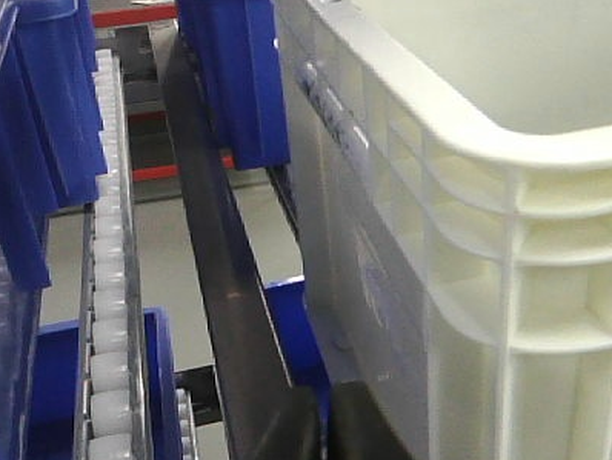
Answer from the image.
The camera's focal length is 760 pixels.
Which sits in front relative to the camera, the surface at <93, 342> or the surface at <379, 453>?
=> The surface at <379, 453>.
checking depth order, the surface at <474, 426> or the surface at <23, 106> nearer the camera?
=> The surface at <474, 426>.
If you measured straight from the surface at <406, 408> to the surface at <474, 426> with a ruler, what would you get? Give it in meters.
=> Around 0.066 m.
